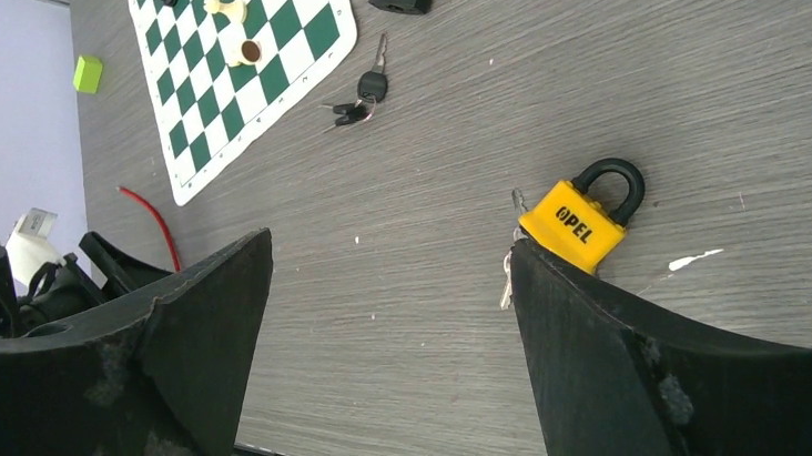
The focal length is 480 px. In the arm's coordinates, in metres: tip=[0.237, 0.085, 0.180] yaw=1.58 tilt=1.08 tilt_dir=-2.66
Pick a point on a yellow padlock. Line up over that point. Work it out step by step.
Yellow padlock: at (568, 223)
Going straight down, the gripper lands at: (561, 228)
Offset right in the image ≈ 0.004 m
Offset up in the image ≈ 0.003 m
Image right, in the arm's axes = (cos(yaw), sin(yaw)) = (cos(1.58), sin(1.58)) = (-0.009, 1.000)
Image up, in the arm's axes = (-sin(yaw), cos(yaw)) = (-1.000, -0.009)
Move = offset right × image right + offset up × image up = 0.004 × (-0.009, 1.000) + 0.003 × (-1.000, -0.009) = (-0.003, 0.004) m
Goal = tip + move = (0.237, 0.085) + (-0.003, 0.004) = (0.234, 0.089) m
Length of the move = √((-0.003)² + 0.004²) = 0.005 m
Lined up before the move (within 0.02 m)? 0.005 < 0.02, so yes
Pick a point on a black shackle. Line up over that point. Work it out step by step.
Black shackle: at (620, 166)
Going straight down, the gripper lands at: (561, 228)
Offset right in the image ≈ 0.027 m
Offset up in the image ≈ 0.034 m
Image right, in the arm's axes = (cos(yaw), sin(yaw)) = (cos(1.58), sin(1.58)) = (-0.009, 1.000)
Image up, in the arm's axes = (-sin(yaw), cos(yaw)) = (-1.000, -0.009)
Move = offset right × image right + offset up × image up = 0.027 × (-0.009, 1.000) + 0.034 × (-1.000, -0.009) = (-0.034, 0.027) m
Goal = tip + move = (0.237, 0.085) + (-0.034, 0.027) = (0.203, 0.112) m
Length of the move = √((-0.034)² + 0.027²) = 0.043 m
Lined up before the move (within 0.02 m)? 0.043 ≥ 0.02, so no
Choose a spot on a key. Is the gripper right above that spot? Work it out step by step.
Key: at (372, 83)
Going straight down, the gripper lands at: (561, 228)
Offset right in the image ≈ -0.150 m
Offset up in the image ≈ 0.104 m
Image right, in the arm's axes = (cos(yaw), sin(yaw)) = (cos(1.58), sin(1.58)) = (-0.009, 1.000)
Image up, in the arm's axes = (-sin(yaw), cos(yaw)) = (-1.000, -0.009)
Move = offset right × image right + offset up × image up = -0.150 × (-0.009, 1.000) + 0.104 × (-1.000, -0.009) = (-0.103, -0.151) m
Goal = tip + move = (0.237, 0.085) + (-0.103, -0.151) = (0.134, -0.066) m
Length of the move = √((-0.103)² + (-0.151)²) = 0.183 m
Lined up (within 0.02 m)? 0.183 ≥ 0.02, so no
